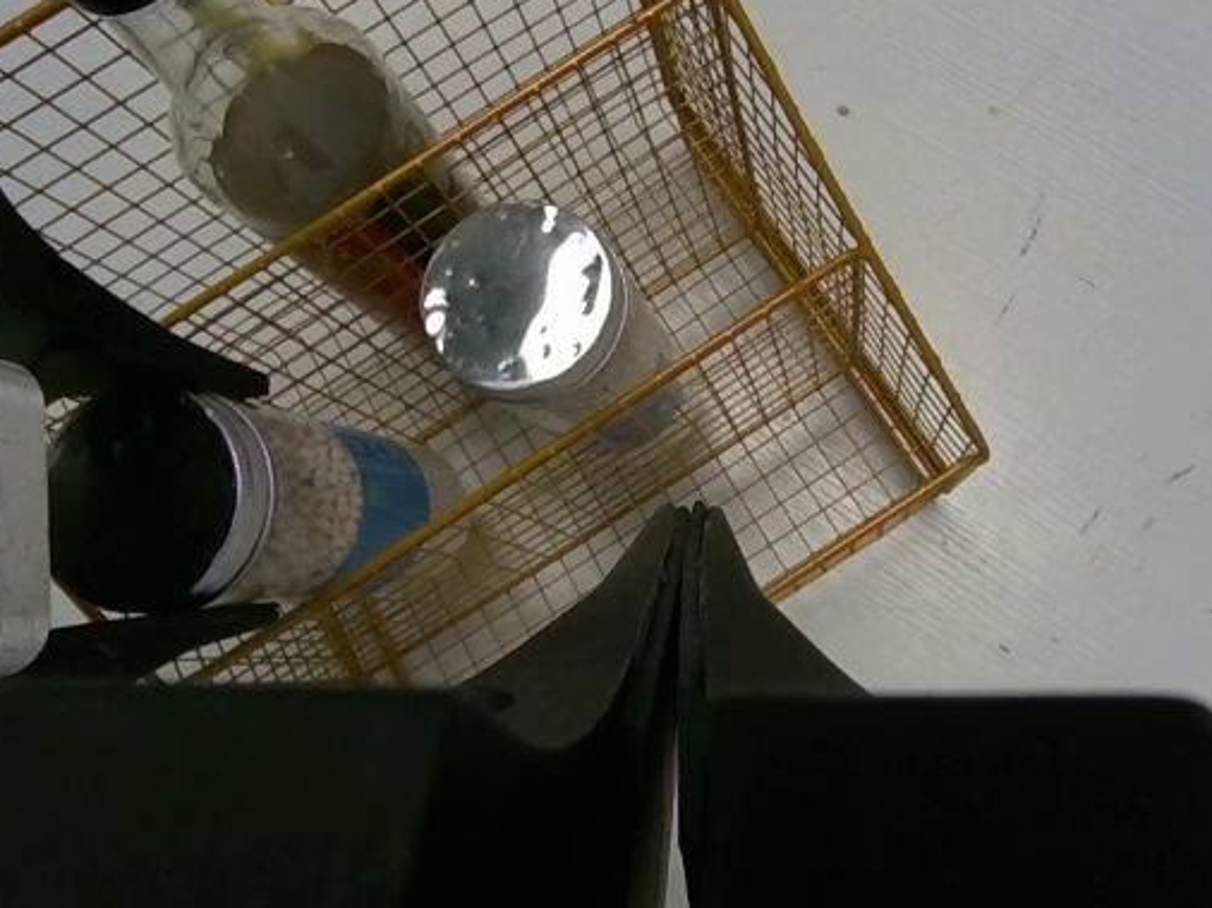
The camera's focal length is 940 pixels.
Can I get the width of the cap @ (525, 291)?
The cap @ (525, 291): about 5.6 cm.
